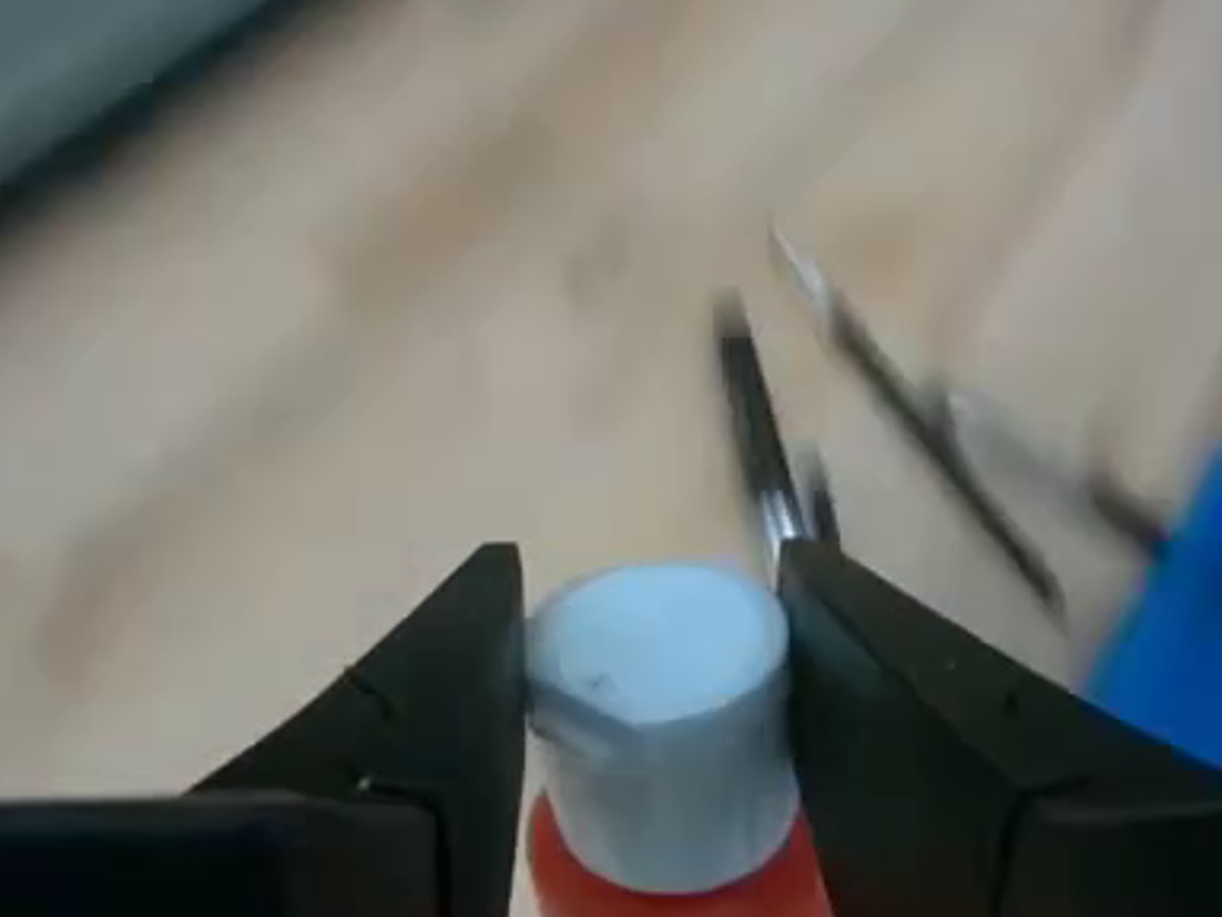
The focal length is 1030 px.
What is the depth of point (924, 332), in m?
0.32
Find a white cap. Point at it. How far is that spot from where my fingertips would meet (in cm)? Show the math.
Where the fingertips would meet: pixel (661, 591), depth ≈ 11.0 cm
White cap: pixel (657, 641), depth ≈ 9.1 cm
Ahead = object depth - fingertip depth = 9.1 - 11.0 = -1.9 cm
Right of the fingertips ≈ -0.2 cm
Down from the fingertips ≈ 0.1 cm
Distance = √(ahead² + right² + down²) = √((-1.9)² + (-0.2)² + 0.1²) = 1.9 cm
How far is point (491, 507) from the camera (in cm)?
28.0
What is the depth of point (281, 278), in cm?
31.6
